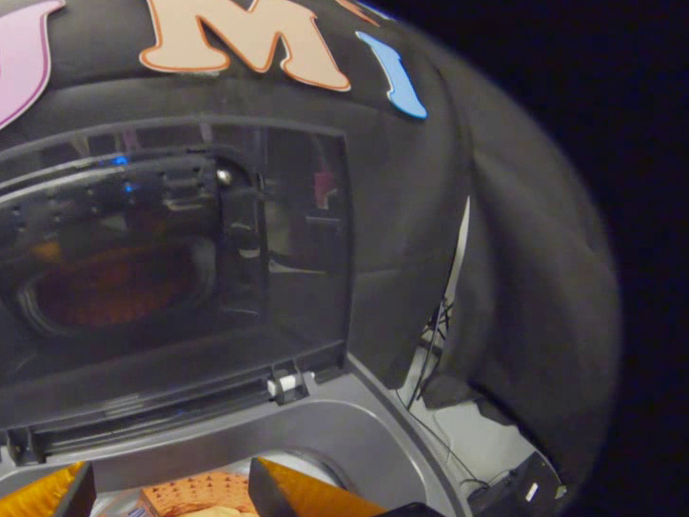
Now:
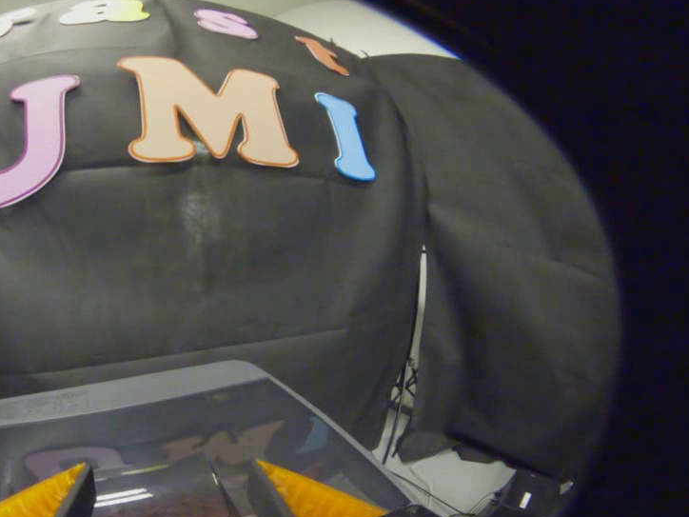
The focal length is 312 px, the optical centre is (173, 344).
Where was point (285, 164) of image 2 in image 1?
[336, 87]
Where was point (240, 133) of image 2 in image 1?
[281, 50]
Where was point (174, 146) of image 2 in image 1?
[201, 55]
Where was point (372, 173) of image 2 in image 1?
[424, 113]
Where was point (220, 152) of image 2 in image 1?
[260, 66]
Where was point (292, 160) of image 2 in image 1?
[343, 84]
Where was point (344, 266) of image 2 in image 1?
[399, 202]
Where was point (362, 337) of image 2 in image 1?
[407, 280]
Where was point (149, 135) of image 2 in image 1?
[167, 44]
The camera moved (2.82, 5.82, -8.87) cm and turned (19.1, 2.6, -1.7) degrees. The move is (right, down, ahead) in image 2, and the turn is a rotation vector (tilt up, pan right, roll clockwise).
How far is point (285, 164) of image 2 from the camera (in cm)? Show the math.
Match in image 1: (336, 87)
Lens distortion: too large to triangulate
Depth ≈ 46.3 cm
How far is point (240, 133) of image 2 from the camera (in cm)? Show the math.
Match in image 1: (281, 50)
Lens distortion: too large to triangulate
Depth ≈ 41.8 cm
